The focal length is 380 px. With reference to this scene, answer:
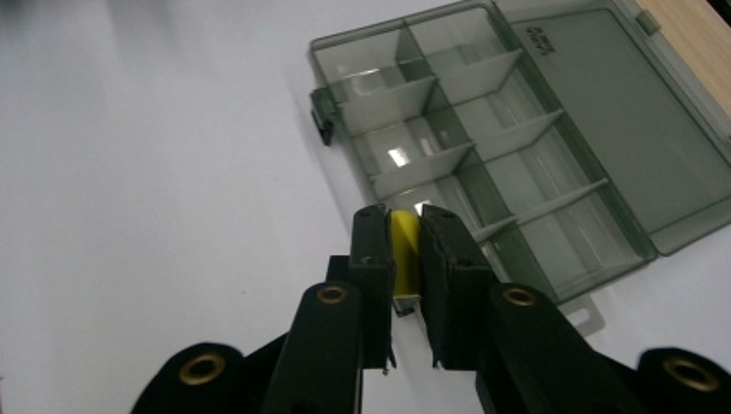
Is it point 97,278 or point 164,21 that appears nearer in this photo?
point 97,278

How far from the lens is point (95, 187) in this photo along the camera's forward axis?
0.772ft

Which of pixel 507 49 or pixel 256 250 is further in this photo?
pixel 507 49

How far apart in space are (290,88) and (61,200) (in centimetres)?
16.2

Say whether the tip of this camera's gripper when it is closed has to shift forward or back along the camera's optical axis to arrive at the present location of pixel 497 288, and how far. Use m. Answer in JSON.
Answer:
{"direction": "back", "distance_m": 0.044}

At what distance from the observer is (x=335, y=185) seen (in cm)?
24.4

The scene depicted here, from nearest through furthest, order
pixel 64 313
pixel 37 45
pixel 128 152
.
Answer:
pixel 64 313 → pixel 128 152 → pixel 37 45

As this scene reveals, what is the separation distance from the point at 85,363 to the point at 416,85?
0.24 m

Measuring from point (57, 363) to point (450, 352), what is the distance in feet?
0.76

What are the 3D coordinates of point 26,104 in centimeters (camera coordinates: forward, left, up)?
(25.2, 22.9, 6.9)

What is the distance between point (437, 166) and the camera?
224 mm

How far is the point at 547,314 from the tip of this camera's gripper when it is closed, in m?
0.06

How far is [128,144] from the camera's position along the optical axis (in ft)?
0.81

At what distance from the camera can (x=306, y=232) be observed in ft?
0.76

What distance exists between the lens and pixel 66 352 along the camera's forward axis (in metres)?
0.20

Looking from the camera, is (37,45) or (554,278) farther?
(37,45)

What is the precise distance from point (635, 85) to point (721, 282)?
0.483ft

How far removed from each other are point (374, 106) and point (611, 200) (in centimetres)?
14.8

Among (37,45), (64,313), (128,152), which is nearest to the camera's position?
(64,313)

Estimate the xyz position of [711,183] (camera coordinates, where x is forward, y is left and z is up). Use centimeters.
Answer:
(25.3, -23.6, 1.6)

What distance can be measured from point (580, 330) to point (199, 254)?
0.21m

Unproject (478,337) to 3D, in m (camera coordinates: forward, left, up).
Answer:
(0.071, -0.021, -0.025)

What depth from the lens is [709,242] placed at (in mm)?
246

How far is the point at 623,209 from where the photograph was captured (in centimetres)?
20.7

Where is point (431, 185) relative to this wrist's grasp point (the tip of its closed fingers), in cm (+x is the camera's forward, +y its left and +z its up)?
(13.3, -3.5, 2.0)

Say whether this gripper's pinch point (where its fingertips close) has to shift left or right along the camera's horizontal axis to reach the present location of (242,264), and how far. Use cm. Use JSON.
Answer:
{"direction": "left", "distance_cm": 8.2}

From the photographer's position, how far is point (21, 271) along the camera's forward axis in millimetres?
217
